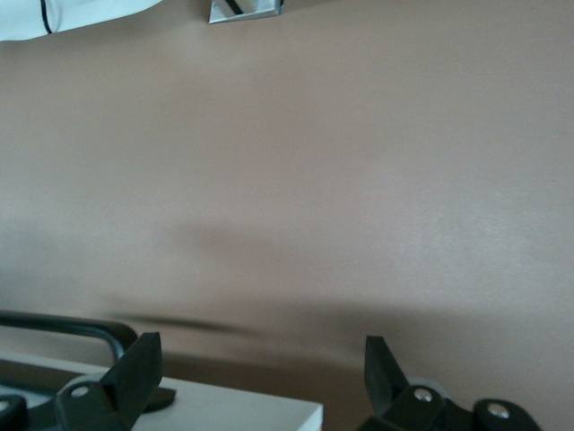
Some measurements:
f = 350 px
In the approach direction, what's the distance between the fingertips and the handle at (x=73, y=326)?
(1) 145 mm (2) 315 mm (3) 214 mm (4) 98 mm
Answer: (4) 98 mm
The handle at (x=73, y=326) on the left side of the tool?
(1) Yes (2) No
Answer: (1) Yes
